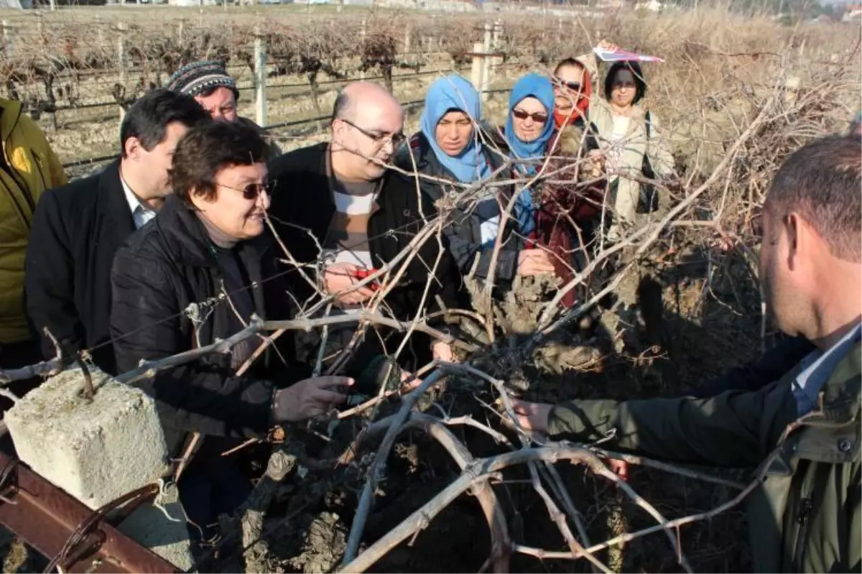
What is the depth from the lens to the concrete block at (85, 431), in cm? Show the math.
Opposite edges: (21, 460), (153, 399)
Physical size across the view ≈ 22.8 cm
Size in pixels = √((153 - 21)² + (460 - 399)²) = 145 px
Focal length ≈ 700 px
Distance from the camera = focal length × physical size / size in pixels = 700 × 22.8 / 145 = 110.1 cm
